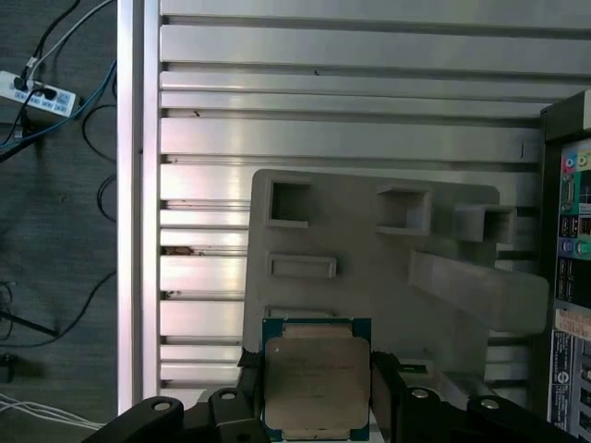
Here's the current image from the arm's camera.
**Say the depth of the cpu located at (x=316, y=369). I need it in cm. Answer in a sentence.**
The cpu located at (x=316, y=369) sits 14.7cm from the camera.

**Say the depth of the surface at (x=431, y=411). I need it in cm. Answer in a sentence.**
The surface at (x=431, y=411) sits 10.4cm from the camera.

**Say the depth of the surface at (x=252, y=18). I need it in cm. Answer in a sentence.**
The surface at (x=252, y=18) sits 31.3cm from the camera.

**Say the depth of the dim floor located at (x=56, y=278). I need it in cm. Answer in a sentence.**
The dim floor located at (x=56, y=278) sits 111.9cm from the camera.

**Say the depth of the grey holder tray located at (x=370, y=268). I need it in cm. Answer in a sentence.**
The grey holder tray located at (x=370, y=268) sits 31.7cm from the camera.

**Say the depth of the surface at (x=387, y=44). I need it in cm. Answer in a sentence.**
The surface at (x=387, y=44) sits 31.7cm from the camera.

